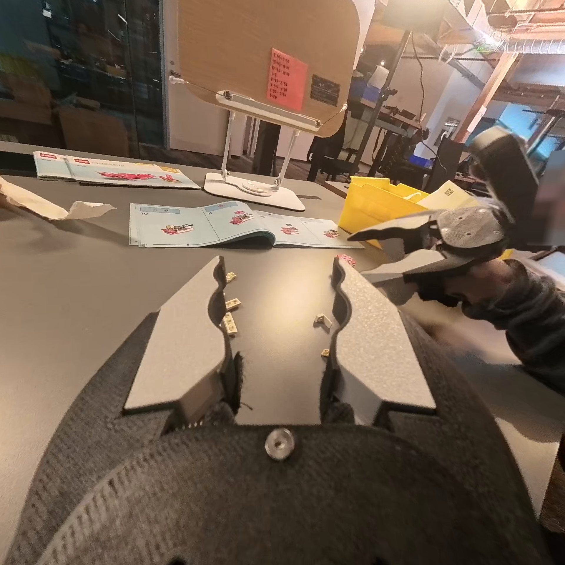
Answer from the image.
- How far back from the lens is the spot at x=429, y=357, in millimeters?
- Roughly 74 millimeters from the viewpoint.
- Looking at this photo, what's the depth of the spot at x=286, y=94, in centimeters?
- Roughly 46.7 centimeters from the viewpoint.
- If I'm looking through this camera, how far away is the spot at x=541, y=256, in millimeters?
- The spot at x=541, y=256 sits about 736 millimeters away.
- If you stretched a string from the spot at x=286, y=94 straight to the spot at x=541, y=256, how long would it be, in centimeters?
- It comes to 88.8 centimeters.
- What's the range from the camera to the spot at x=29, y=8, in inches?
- Maybe 104.1 inches.
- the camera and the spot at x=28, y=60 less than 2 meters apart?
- no
